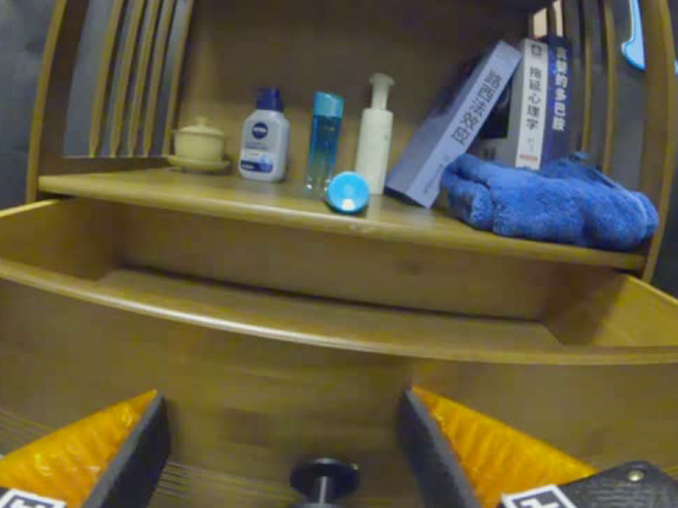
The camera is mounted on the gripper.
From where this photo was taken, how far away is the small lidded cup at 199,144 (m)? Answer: Approximately 0.551m.
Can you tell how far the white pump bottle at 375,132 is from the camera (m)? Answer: Close to 0.596m.
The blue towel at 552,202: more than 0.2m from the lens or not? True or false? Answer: True.
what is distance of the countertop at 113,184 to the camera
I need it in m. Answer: Close to 0.348m.
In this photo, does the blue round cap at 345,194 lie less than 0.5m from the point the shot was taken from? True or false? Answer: True.
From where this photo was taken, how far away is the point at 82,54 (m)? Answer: Its depth is about 0.591m.
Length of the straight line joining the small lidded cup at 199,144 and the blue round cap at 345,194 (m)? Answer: approx 0.306m
